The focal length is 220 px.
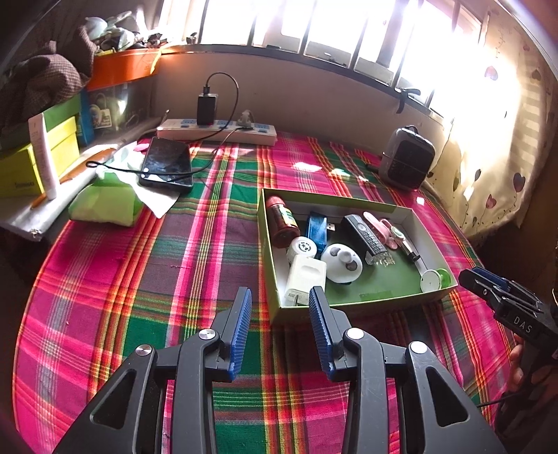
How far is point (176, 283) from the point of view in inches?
6.88

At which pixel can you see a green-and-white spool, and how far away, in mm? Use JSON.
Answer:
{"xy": [434, 279], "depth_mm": 207}

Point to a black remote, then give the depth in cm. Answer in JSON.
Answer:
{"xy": [364, 234], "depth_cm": 23.8}

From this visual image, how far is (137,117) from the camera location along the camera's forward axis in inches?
16.27

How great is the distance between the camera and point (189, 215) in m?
0.23

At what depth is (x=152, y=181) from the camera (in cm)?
22.3

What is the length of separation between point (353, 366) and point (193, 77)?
2.109 ft

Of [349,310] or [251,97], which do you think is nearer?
[349,310]

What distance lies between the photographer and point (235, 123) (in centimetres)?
42.1

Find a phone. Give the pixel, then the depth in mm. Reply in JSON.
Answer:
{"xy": [167, 167], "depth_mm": 259}

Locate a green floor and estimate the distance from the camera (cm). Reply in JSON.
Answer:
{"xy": [372, 282], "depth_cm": 22.0}

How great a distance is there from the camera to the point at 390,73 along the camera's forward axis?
0.42 metres

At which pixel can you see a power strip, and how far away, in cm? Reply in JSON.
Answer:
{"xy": [216, 131], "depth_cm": 37.9}

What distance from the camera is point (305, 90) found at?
0.47m

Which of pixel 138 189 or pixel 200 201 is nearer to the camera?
pixel 138 189

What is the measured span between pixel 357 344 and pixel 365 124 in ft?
2.02

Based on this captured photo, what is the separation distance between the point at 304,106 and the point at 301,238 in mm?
449

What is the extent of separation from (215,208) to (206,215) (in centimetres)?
1.5

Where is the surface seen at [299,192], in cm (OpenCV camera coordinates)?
(2.5, -5.2, 24.9)

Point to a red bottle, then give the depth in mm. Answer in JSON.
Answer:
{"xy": [284, 223], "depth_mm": 207}

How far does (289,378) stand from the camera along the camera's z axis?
13.9 centimetres

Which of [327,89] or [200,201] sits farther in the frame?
[327,89]

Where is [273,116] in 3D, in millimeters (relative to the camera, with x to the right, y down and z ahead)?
(-12, -323, 513)
